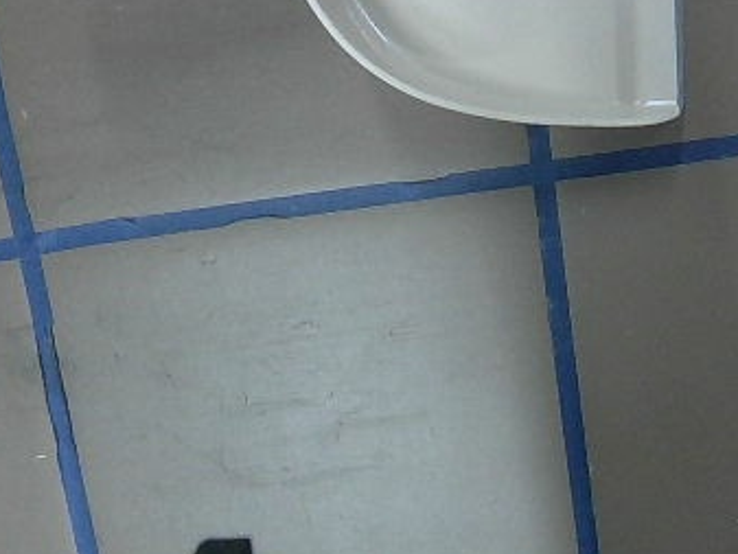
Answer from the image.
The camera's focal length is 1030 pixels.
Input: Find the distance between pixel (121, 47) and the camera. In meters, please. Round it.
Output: 0.47 m
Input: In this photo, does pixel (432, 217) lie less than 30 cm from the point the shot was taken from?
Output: no
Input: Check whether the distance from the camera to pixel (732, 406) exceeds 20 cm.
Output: yes
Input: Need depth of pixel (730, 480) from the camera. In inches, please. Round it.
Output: 18 in
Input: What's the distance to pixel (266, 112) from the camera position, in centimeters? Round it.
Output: 47 cm
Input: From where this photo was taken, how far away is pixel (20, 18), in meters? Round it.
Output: 0.48 m
